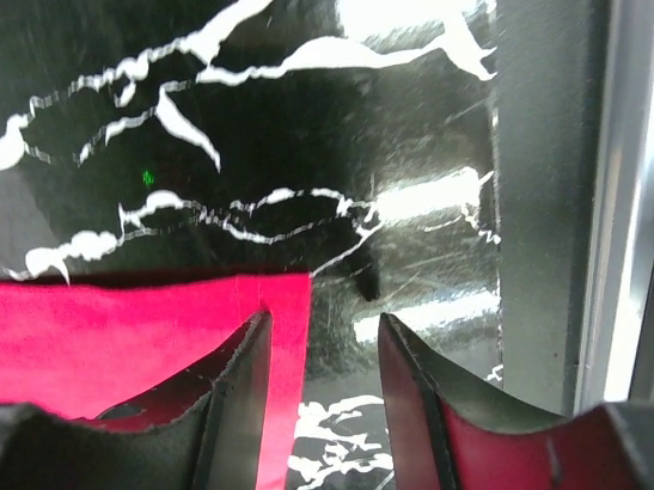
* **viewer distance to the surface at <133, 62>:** 0.115 metres.
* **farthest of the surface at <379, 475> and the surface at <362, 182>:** The surface at <379, 475>.
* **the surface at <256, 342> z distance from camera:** 0.121 metres.
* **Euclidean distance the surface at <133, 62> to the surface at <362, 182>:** 0.067 metres.
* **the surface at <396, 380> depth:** 0.118 metres.
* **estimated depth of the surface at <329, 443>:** 0.192 metres.
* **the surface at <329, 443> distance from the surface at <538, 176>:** 0.131 metres.
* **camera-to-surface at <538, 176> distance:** 0.142 metres.
